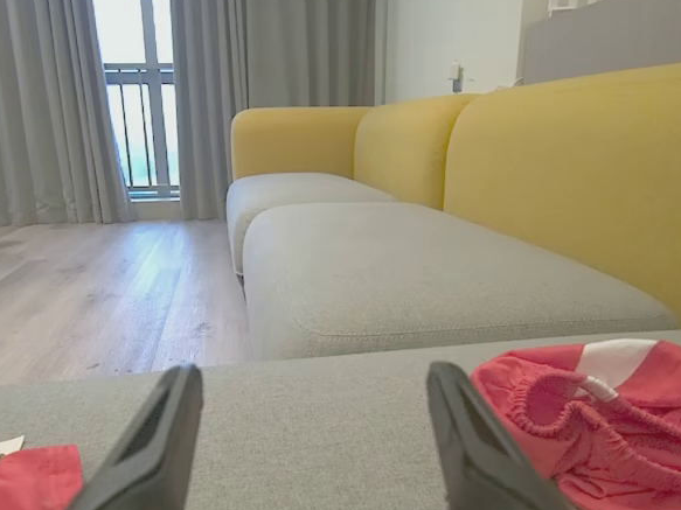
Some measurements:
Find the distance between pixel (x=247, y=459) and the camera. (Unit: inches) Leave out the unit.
13.0
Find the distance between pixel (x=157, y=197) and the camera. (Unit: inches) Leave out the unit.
152.5
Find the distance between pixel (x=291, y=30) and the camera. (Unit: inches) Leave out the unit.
147.1
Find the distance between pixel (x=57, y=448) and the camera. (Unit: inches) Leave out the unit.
12.3
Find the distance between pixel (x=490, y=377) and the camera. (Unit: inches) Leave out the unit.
12.9
